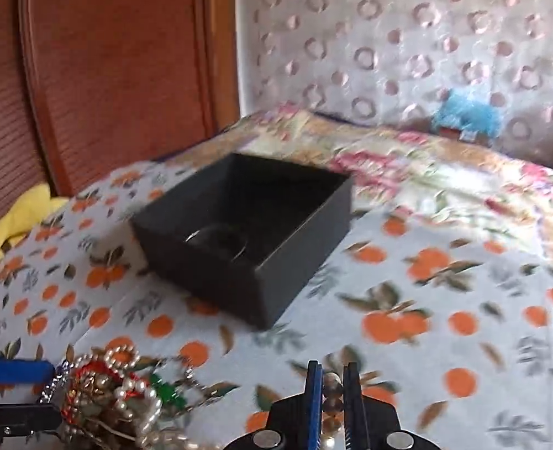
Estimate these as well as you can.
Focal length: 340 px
For the spot at pixel (450, 280) and the spot at pixel (448, 33), which is farther from the camera? Tell me briefly. The spot at pixel (448, 33) is the farther one.
What's the z-distance of the spot at pixel (531, 119) from the camera? Round it. Tell me briefly. The camera is 57 inches from the spot at pixel (531, 119).
What is the depth value of the spot at pixel (80, 406)? Round it. Tell me briefly. Close to 7 inches.
